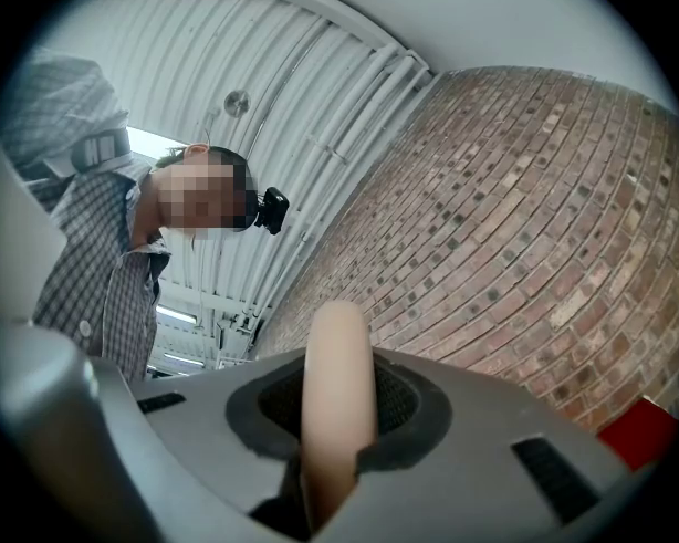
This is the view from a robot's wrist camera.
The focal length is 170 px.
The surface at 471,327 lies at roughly 41.9 cm from the camera.
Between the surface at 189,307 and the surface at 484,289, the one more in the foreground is the surface at 484,289.
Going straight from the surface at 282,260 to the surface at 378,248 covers 112.7 cm.
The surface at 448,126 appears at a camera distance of 62.4 cm.
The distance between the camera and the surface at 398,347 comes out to 61.4 cm.
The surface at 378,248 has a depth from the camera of 88.0 cm.
